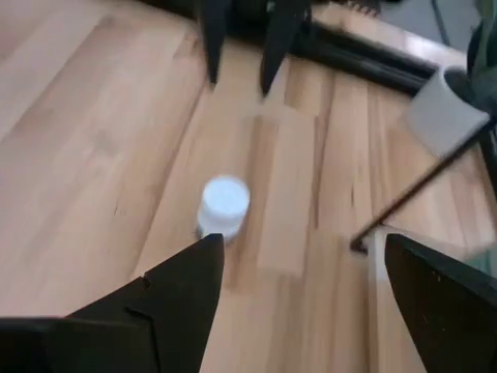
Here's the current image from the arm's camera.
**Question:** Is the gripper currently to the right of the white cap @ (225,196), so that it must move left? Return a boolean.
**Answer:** True

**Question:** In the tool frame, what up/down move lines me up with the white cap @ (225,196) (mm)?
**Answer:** Down 32 mm

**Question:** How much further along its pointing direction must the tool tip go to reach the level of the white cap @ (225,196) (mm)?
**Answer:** About 122 mm

